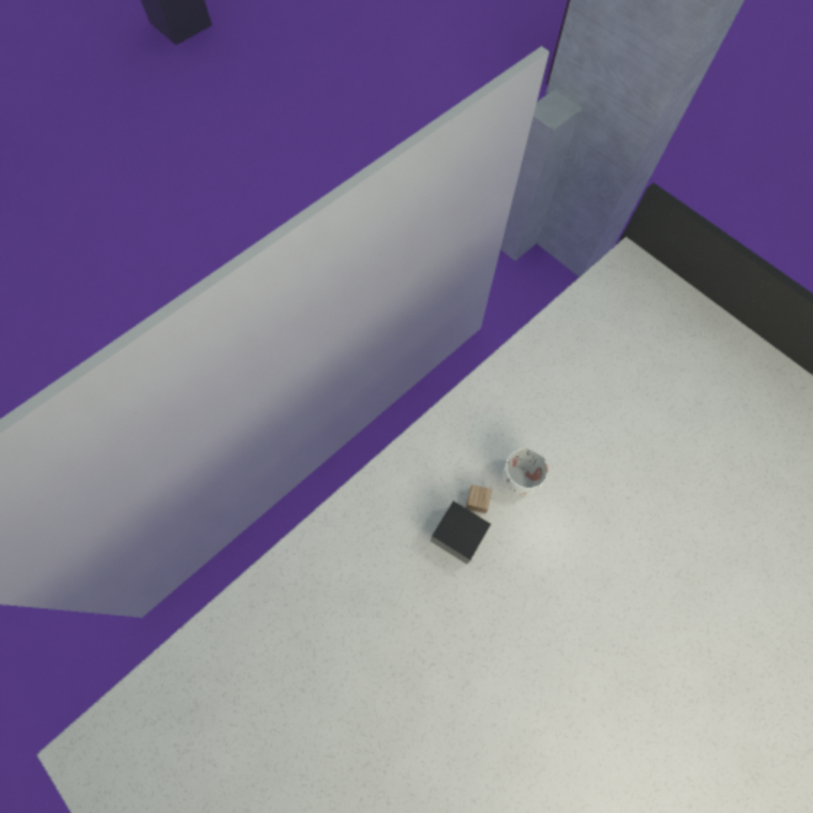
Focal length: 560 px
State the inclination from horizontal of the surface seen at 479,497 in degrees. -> 1°
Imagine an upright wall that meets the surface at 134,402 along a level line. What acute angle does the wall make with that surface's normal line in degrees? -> 90°
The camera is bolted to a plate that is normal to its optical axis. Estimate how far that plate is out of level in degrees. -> 23°
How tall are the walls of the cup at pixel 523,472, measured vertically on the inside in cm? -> 8 centimeters
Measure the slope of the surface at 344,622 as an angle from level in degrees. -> 0°
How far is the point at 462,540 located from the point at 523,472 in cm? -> 19 centimeters
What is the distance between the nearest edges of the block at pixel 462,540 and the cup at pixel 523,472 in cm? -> 7 centimeters
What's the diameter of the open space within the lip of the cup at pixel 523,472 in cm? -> 7 centimeters
